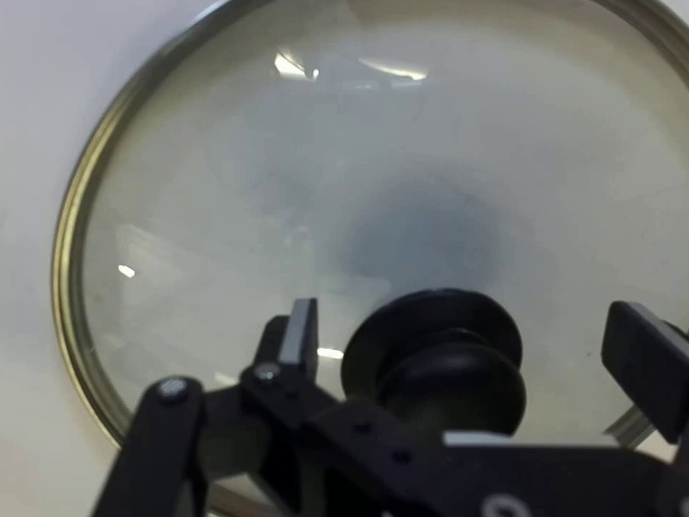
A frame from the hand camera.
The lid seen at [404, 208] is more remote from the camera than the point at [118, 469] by 9.9 cm.
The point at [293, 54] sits 15.9 cm from the camera.
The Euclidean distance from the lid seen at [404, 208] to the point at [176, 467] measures 12.1 cm.
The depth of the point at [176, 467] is 8.6 cm.
